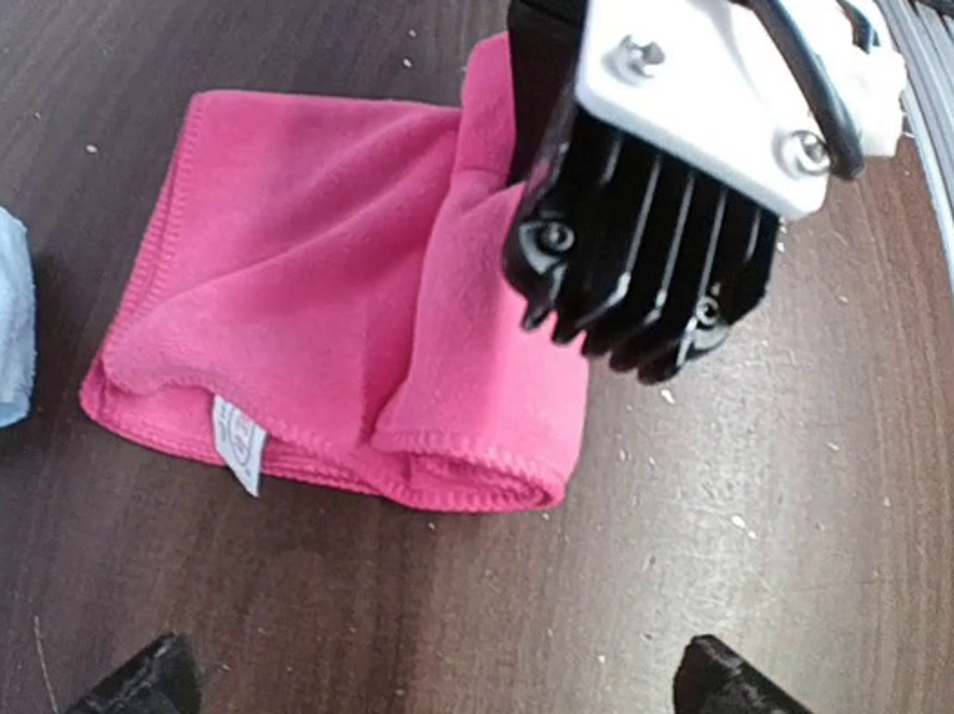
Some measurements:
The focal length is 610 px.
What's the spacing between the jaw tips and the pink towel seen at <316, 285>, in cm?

12.9 cm

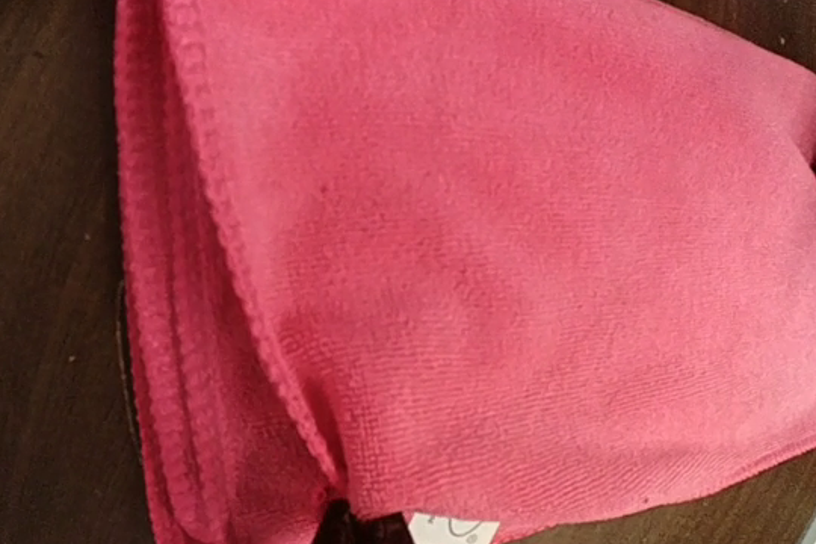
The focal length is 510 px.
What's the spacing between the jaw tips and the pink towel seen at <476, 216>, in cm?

6.7 cm

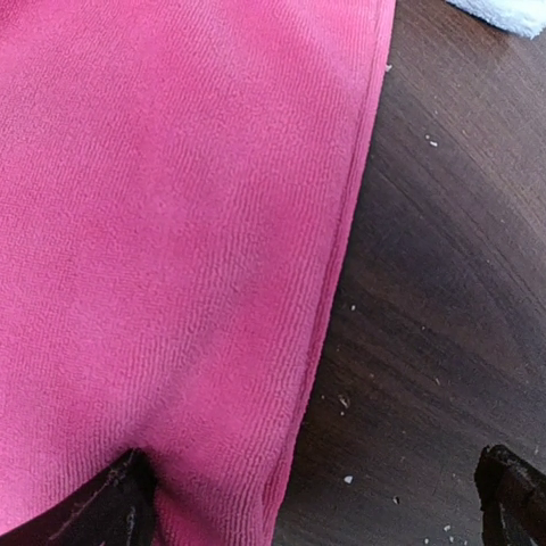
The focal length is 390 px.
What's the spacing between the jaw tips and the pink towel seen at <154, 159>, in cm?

9.6 cm

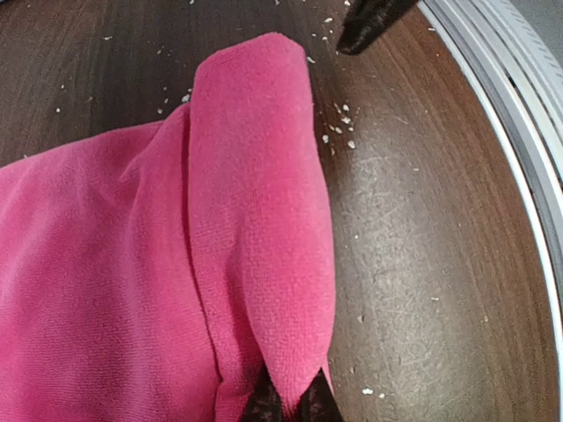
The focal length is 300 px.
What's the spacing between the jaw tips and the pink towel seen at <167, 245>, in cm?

6.3 cm

